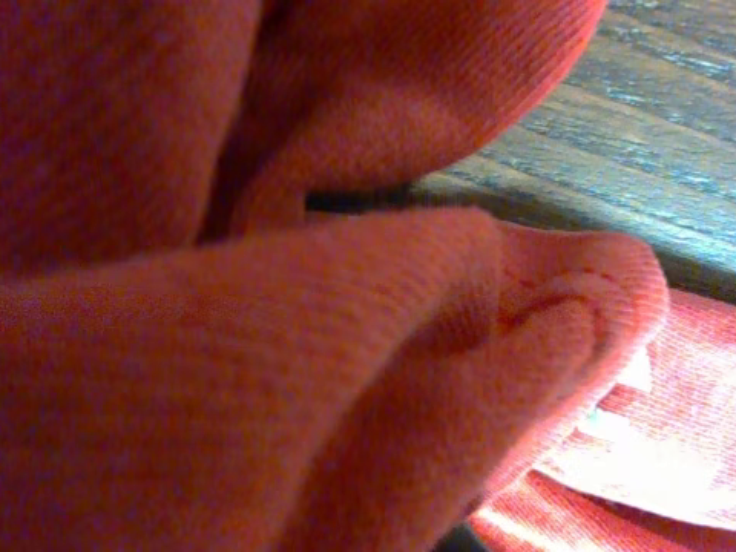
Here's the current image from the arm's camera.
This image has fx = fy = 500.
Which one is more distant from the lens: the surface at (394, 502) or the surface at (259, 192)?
Probably the surface at (259, 192).
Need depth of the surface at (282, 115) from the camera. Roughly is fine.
I'd estimate 8 cm.
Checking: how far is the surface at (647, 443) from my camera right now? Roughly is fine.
Close to 10 cm.
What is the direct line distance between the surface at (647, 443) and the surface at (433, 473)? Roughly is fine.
Around 6 cm.
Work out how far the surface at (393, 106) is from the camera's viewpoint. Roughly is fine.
Depth: 8 cm.
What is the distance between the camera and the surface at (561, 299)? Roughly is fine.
The depth is 8 cm.
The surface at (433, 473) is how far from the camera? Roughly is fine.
Its depth is about 7 cm.
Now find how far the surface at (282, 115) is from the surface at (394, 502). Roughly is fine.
6 cm
